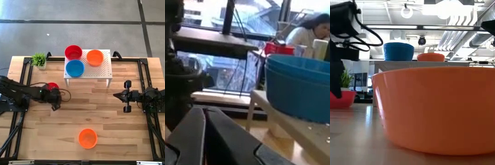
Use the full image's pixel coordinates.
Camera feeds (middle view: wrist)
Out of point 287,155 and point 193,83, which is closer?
point 193,83

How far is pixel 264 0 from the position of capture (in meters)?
3.524

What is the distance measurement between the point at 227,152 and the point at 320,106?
0.284 m

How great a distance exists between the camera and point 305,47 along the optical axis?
102.33 inches

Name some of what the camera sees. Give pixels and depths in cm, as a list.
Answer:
- stand [314,141]: 29.5 cm

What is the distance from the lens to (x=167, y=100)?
45.5 centimetres

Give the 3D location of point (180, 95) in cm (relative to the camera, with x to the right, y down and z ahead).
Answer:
(-11.1, 2.2, 46.0)

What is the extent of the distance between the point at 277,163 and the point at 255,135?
61.0 cm

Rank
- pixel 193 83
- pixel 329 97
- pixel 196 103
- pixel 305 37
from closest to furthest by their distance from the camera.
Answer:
1. pixel 329 97
2. pixel 193 83
3. pixel 196 103
4. pixel 305 37

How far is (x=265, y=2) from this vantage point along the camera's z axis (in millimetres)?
3533

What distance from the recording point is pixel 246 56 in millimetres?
1284

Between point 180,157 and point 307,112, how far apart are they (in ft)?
0.977

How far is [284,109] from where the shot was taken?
14.55 inches

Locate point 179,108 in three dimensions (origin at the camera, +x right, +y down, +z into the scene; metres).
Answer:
(-0.115, 0.045, 0.469)

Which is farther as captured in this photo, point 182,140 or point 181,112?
point 181,112

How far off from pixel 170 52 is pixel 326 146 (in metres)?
0.274

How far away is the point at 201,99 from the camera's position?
79.8cm

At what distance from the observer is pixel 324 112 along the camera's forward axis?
348mm
